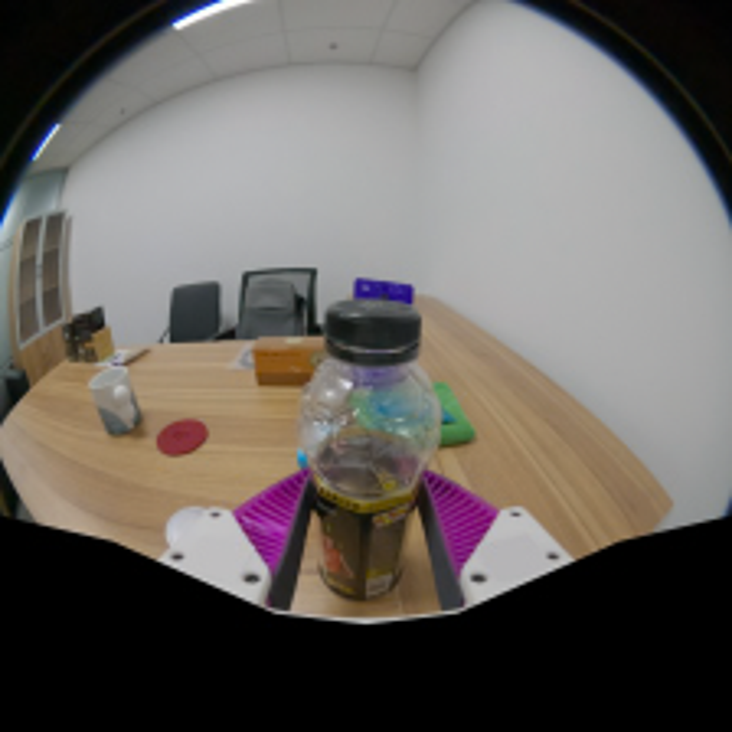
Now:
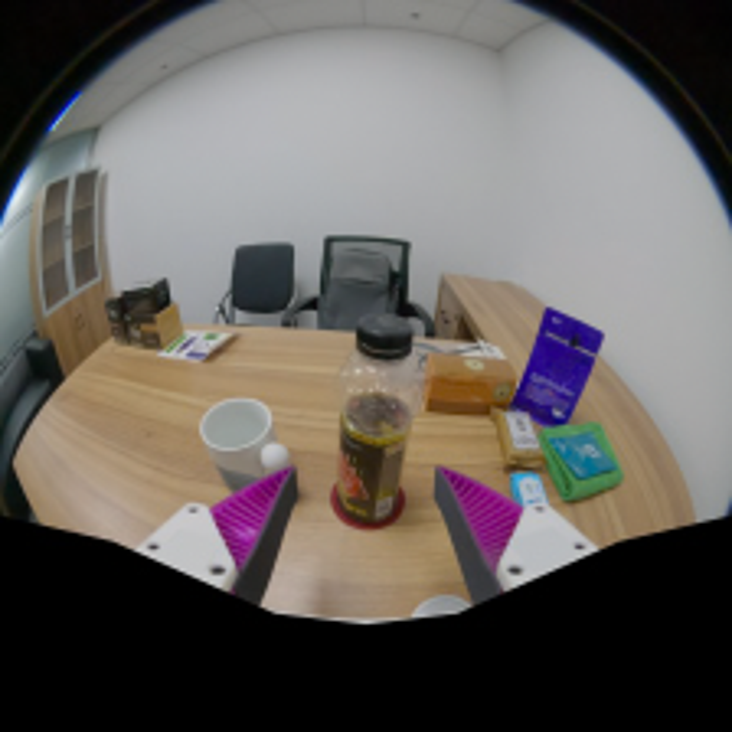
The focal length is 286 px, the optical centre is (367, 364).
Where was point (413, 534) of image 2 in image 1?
[200, 460]
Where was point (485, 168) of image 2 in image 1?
[392, 189]
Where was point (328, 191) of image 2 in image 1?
[249, 230]
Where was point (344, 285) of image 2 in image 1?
[256, 313]
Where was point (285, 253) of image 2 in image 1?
[212, 290]
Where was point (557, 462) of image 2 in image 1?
hidden
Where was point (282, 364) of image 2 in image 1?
[170, 364]
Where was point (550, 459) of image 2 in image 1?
hidden
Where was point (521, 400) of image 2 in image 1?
hidden
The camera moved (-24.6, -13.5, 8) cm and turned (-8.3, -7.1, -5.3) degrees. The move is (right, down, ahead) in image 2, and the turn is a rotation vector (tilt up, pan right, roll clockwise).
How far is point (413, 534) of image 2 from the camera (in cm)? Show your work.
Match in image 1: (200, 460)
Lens distortion: too large to triangulate
Estimated depth ≈ 28.4 cm
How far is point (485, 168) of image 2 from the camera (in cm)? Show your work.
Match in image 1: (392, 189)
Lens distortion: too large to triangulate
Estimated depth ≈ 129.0 cm
